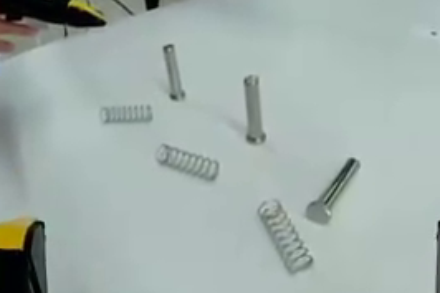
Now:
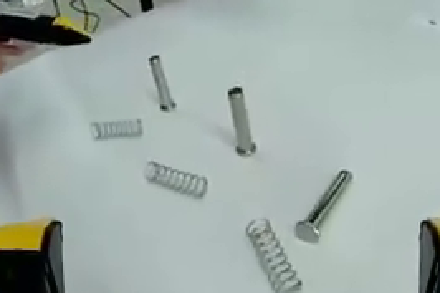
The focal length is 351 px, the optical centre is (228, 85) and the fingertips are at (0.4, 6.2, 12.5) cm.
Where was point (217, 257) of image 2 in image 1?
[229, 235]
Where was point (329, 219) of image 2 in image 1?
[339, 201]
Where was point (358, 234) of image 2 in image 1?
[366, 216]
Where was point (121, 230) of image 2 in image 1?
[131, 208]
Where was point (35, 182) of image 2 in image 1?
[41, 163]
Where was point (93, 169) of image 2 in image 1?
[102, 151]
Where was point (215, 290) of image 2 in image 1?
[227, 266]
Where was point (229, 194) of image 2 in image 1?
[239, 178]
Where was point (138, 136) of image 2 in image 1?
[147, 122]
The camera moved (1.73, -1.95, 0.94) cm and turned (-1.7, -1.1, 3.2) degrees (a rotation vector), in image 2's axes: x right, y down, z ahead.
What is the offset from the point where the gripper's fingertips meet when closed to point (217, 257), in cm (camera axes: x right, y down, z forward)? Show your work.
Match in image 1: (229, 235)
Lens distortion: too large to triangulate
Depth by eye ≈ 20.5 cm
Right of the camera ≈ -0.7 cm
Down from the camera ≈ 11.0 cm
From the fingertips = (right, down, depth) - fingertips = (-0.7, 11.0, 20.5) - (0.4, 6.2, 12.5) = (-1.1, 4.8, 8.0) cm
Between the fingers? no
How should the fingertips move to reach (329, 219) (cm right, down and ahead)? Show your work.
Match in image 1: (339, 201)
Lens distortion: large, but it mostly cancels out here
With the camera's turn undone = (339, 201) rotated by (1.7, 1.1, -3.2) degrees = (351, 184)
Shift in y = 184 - 219 = -35 px
Pixels from centre = 184 - 85 = 99 px
Depth = (focal length × move down - pixels from centre × move ahead) / shift = (351 × (-1.95) - 99 × 0.94) / (-35) = (-684.45 - 93.06) / (-35) = -777.51 / (-35) = 22.2 cm
Right of the camera ≈ 6.9 cm
Down from the camera ≈ 9.2 cm
From the fingertips = (right, down, depth) - fingertips = (6.9, 9.2, 22.2) - (0.4, 6.2, 12.5) = (6.5, 3.0, 9.7) cm
Between the fingers? no
